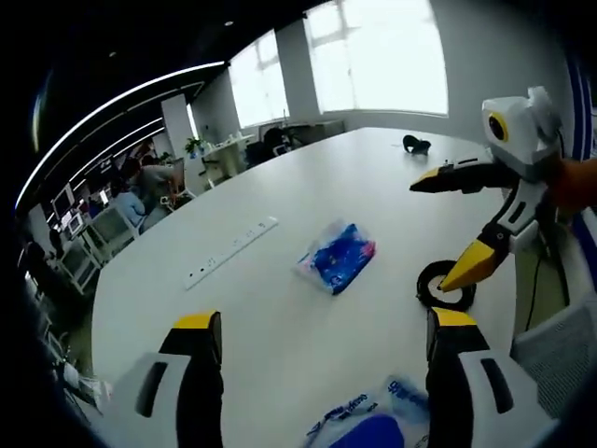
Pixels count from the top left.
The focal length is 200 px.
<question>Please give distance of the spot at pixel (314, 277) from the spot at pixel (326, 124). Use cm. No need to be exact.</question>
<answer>A straight line from the spot at pixel (314, 277) to the spot at pixel (326, 124) would be 219 cm long.</answer>
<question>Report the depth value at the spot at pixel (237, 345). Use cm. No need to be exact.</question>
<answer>Relative to the camera, the spot at pixel (237, 345) sits at a depth of 25 cm.</answer>
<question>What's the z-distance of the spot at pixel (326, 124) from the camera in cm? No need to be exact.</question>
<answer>Seen from the camera, the spot at pixel (326, 124) lies at a depth of 209 cm.</answer>
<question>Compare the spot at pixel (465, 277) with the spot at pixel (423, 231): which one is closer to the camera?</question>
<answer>For the spot at pixel (465, 277) versus the spot at pixel (423, 231), closer to the camera is the spot at pixel (465, 277).</answer>
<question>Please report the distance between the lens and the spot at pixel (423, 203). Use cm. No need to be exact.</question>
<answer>The spot at pixel (423, 203) sits 48 cm from the camera.</answer>
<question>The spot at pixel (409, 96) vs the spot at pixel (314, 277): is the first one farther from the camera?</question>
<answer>yes</answer>
